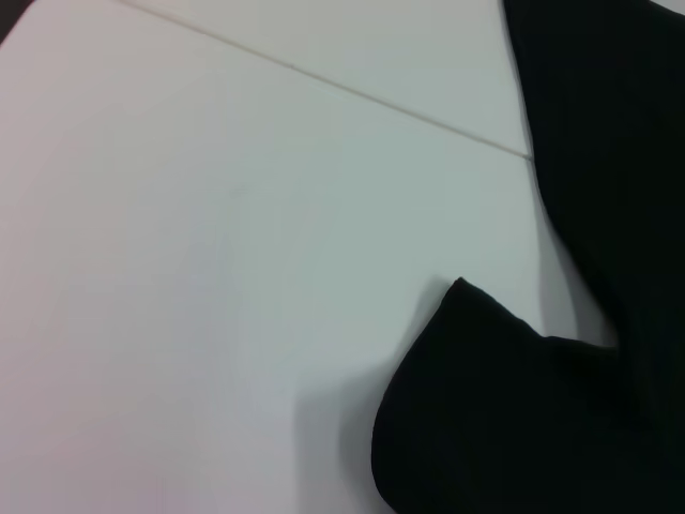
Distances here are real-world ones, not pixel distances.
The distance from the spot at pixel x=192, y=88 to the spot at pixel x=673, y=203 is 29 cm.
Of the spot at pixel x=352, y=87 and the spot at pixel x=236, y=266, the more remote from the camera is the spot at pixel x=352, y=87.
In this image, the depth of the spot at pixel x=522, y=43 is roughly 44 cm.
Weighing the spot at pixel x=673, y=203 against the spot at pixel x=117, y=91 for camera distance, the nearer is the spot at pixel x=117, y=91.
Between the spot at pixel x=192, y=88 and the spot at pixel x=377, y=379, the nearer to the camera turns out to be the spot at pixel x=377, y=379.
